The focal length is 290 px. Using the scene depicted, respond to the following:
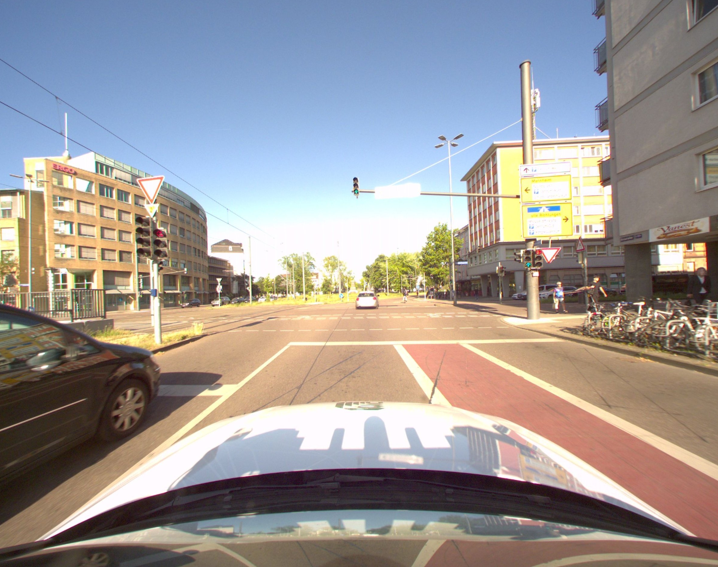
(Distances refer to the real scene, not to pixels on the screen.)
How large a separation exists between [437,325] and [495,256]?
3820cm

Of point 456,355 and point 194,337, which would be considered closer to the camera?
point 456,355

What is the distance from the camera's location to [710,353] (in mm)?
5658

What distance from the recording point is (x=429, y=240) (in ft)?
218

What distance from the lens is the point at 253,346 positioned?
8.17 metres

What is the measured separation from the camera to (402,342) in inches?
335

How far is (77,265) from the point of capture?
4414cm

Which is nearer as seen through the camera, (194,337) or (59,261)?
(194,337)

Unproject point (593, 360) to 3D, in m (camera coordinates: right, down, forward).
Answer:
(4.89, 1.59, 6.14)

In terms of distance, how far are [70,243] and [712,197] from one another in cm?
6472

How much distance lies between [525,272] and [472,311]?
36662 mm

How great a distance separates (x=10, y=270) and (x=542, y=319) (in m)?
71.2

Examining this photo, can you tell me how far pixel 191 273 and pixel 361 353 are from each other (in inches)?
2851

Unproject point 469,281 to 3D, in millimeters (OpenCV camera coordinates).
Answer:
(28054, -381, 74944)

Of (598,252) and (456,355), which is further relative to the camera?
(598,252)

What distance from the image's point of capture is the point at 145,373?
3542 millimetres

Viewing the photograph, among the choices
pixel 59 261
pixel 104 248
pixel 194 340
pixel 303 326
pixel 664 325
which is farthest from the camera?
pixel 104 248

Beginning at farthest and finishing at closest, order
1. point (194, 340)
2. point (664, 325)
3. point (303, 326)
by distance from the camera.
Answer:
point (303, 326) → point (194, 340) → point (664, 325)

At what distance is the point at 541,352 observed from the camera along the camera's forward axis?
271 inches

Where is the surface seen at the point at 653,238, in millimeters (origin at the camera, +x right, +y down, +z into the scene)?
(11735, -1757, 11856)

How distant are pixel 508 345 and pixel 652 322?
10.2 feet

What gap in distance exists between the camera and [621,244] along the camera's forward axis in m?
13.6

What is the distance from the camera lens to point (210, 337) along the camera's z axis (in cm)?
968
